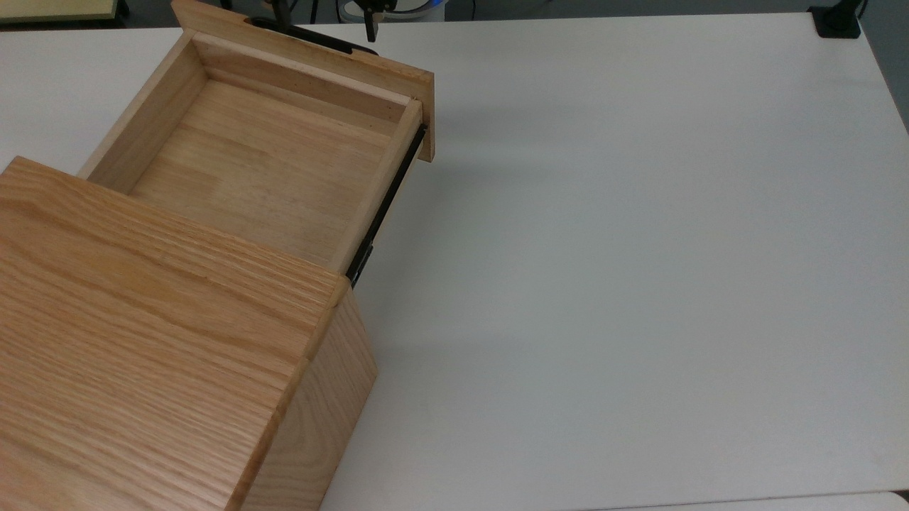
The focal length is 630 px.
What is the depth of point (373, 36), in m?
0.65
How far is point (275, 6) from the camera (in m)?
0.63
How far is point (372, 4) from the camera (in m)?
0.61
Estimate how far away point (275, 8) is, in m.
0.63
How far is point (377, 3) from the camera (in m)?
0.61
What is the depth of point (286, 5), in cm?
64.8
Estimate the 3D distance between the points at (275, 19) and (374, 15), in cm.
10.6
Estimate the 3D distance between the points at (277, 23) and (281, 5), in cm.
2.1
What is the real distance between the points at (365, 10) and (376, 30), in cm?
3.0
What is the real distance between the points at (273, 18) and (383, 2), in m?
0.13
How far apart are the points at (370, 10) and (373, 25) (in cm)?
2.5
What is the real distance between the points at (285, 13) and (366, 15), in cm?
9.3
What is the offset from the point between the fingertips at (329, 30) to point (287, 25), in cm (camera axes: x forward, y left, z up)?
-0.3, 4.3, 0.4
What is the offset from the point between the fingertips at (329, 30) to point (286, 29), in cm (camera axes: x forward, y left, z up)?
-0.4, 4.3, 0.0
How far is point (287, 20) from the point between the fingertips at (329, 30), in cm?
4.4
